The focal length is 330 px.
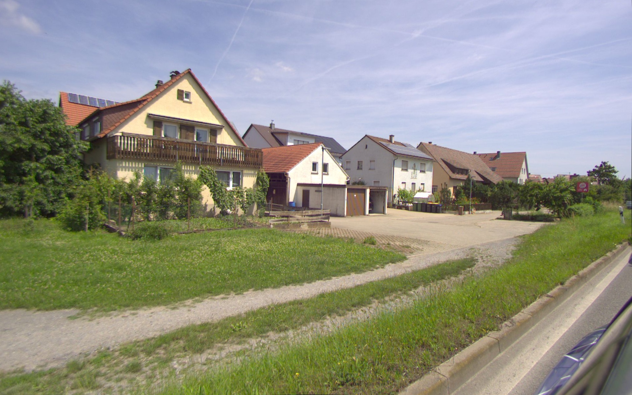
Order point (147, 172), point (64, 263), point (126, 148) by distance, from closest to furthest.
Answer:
point (64, 263), point (126, 148), point (147, 172)

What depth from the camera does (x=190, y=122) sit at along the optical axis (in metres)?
21.4

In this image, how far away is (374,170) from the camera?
43310 mm

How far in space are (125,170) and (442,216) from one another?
2627 cm

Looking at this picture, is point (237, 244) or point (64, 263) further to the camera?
point (237, 244)

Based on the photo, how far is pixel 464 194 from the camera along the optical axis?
4531 cm

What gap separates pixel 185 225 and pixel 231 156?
7.06m

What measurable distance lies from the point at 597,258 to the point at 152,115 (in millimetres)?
21268

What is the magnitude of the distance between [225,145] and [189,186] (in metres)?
4.01

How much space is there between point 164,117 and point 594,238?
21.4m

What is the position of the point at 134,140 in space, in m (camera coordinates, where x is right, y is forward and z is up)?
(-9.47, 17.41, 2.76)

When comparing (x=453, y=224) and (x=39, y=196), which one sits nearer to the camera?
(x=39, y=196)

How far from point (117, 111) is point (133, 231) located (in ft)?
41.3

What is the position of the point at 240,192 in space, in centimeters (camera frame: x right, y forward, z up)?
(-463, 2109, 8)

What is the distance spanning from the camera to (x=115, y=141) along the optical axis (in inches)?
742

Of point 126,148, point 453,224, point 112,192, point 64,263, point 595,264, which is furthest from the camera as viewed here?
point 453,224

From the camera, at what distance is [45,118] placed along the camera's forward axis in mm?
17486

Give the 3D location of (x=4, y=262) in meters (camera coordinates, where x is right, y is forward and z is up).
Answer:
(-6.74, 7.16, -1.45)

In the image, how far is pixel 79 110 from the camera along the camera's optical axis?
31.8 meters

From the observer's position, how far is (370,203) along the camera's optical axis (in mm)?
30050

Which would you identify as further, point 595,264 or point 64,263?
point 64,263

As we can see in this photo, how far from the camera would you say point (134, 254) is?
27.9ft

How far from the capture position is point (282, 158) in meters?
33.1
